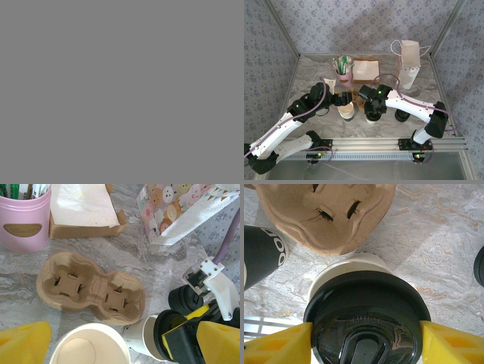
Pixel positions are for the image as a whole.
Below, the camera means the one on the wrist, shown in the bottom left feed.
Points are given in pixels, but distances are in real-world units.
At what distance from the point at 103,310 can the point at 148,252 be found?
303 mm

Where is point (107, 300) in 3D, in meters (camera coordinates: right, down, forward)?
(-0.032, 0.058, 0.329)

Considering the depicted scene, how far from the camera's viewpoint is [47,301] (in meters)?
0.244

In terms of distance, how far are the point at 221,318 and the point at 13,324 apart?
0.342 meters

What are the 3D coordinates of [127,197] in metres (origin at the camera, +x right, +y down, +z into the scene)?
(0.020, -0.297, 0.568)

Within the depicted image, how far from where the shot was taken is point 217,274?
192 mm

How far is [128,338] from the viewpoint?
333mm

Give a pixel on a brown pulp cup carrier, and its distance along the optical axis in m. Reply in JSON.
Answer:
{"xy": [92, 287], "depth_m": 0.286}

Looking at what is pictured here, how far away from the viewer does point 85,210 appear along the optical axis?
0.413 metres

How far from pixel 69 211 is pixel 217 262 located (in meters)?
0.366

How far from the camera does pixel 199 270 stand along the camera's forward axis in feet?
0.605

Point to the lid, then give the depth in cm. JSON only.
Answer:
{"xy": [160, 328], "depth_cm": 25.2}

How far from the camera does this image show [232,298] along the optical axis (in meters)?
0.185

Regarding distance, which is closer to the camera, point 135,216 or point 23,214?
point 23,214

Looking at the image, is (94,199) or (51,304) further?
(94,199)

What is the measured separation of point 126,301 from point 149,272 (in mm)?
168

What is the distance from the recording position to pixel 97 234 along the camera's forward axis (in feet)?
1.372

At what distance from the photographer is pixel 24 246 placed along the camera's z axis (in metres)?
0.309

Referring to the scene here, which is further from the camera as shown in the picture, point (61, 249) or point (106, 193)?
point (106, 193)
